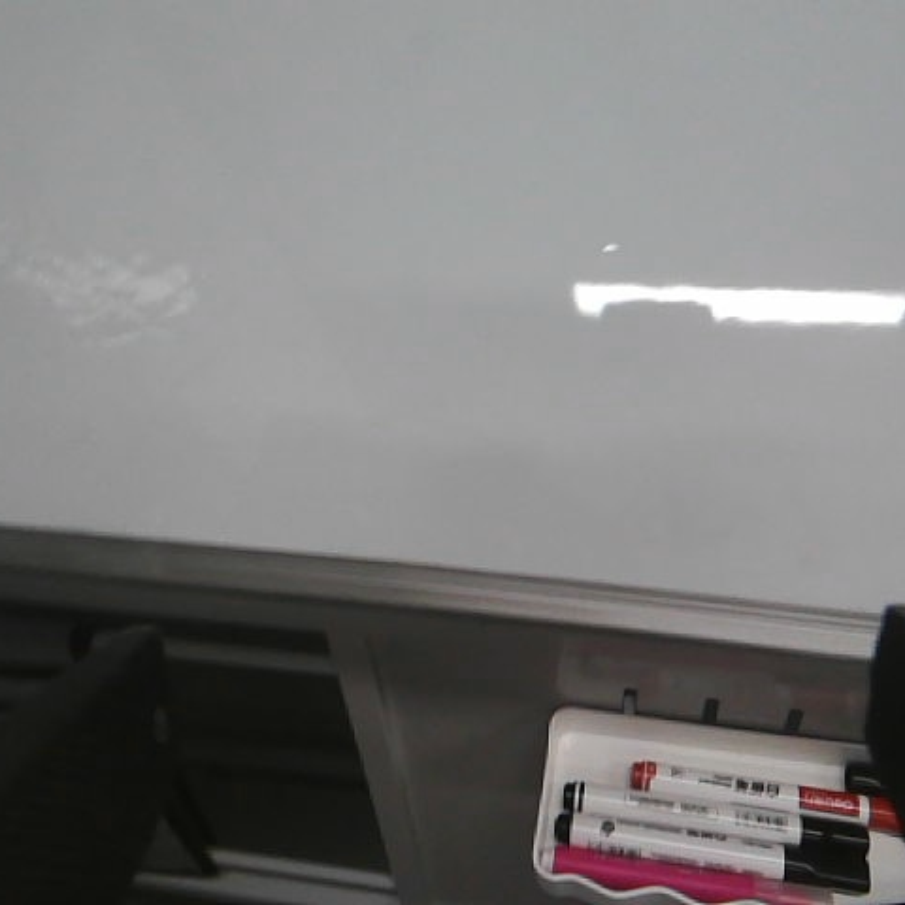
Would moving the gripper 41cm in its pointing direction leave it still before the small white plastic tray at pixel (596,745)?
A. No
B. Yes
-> A.
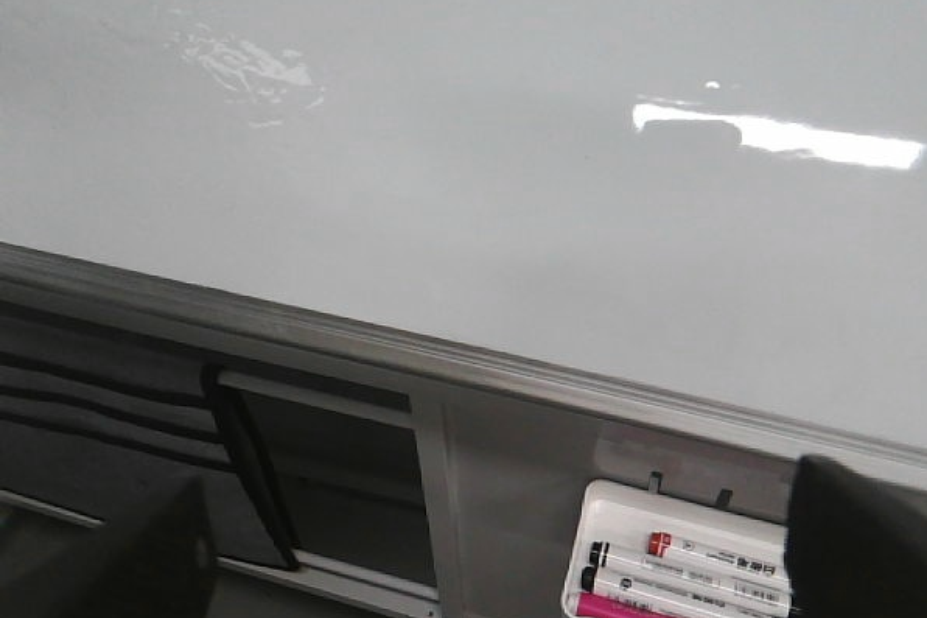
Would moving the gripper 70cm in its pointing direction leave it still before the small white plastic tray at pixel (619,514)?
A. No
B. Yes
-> A.
